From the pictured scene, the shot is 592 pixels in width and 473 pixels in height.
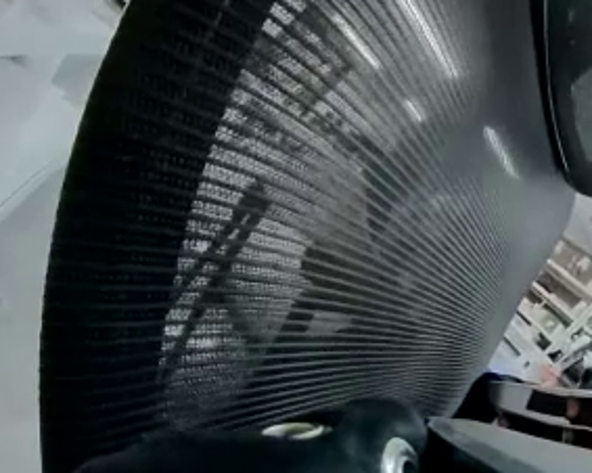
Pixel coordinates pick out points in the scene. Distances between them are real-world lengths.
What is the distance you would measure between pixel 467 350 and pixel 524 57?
26.9cm

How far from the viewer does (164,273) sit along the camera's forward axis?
4.07 inches

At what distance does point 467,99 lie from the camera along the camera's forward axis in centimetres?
15.3

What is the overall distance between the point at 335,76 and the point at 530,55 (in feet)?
0.593

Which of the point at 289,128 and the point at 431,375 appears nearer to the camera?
the point at 289,128

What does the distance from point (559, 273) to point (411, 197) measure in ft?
16.094

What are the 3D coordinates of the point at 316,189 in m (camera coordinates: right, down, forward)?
(0.008, -0.018, 0.126)

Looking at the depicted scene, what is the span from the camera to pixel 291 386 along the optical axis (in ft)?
0.499

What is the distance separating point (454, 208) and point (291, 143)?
12.1cm

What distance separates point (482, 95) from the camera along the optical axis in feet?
0.521

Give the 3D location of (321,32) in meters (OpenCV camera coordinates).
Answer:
(0.004, -0.069, 0.101)

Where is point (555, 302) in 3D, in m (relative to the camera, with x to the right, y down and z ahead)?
(3.466, 0.896, 3.244)

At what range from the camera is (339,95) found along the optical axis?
11.5cm

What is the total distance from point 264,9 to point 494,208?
209mm

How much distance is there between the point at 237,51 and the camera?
9.0cm

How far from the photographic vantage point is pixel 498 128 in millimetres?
181

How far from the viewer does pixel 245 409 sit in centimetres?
14.0

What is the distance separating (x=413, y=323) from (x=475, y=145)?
126 mm

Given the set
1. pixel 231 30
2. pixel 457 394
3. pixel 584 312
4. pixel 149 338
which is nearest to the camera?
pixel 231 30

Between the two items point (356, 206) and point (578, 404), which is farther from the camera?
point (578, 404)

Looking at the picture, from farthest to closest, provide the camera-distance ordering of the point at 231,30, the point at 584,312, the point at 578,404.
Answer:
the point at 584,312, the point at 578,404, the point at 231,30

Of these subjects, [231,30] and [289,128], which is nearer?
[231,30]

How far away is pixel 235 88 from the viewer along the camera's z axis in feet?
0.313
